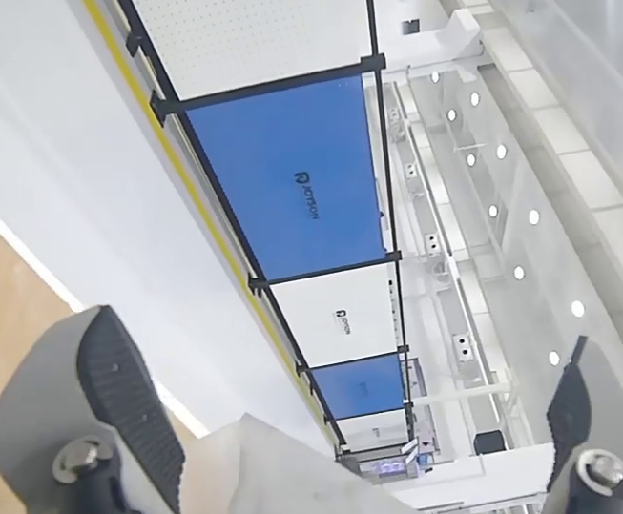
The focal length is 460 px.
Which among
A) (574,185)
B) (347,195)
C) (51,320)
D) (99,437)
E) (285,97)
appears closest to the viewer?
(99,437)

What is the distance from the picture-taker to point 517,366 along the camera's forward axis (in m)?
6.42

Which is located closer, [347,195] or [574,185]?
[347,195]

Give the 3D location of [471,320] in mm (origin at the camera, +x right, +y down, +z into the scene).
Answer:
(2455, 963, 6746)

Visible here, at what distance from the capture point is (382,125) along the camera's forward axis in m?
2.59

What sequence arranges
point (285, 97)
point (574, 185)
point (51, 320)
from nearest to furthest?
1. point (51, 320)
2. point (285, 97)
3. point (574, 185)

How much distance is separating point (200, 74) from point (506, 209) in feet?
19.56

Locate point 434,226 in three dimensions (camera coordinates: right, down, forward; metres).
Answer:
(1.878, -0.466, 6.926)

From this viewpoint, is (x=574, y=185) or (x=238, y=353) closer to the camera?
(x=238, y=353)

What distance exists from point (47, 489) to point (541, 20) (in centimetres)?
782.5

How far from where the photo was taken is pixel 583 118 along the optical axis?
607.1 cm

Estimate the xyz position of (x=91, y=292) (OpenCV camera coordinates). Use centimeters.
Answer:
(-76.0, 12.3, 161.8)

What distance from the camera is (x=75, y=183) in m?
1.68

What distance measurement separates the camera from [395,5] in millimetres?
6876

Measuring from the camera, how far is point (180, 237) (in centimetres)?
244.9

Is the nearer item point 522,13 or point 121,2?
point 121,2

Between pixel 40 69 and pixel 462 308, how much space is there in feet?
20.58

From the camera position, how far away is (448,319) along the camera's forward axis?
22.140 feet

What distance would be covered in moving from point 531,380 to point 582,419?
721.1 cm

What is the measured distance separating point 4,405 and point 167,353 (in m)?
2.09

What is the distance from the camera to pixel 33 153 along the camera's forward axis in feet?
4.94

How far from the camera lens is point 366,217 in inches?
121.11

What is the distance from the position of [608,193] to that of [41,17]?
618.0cm
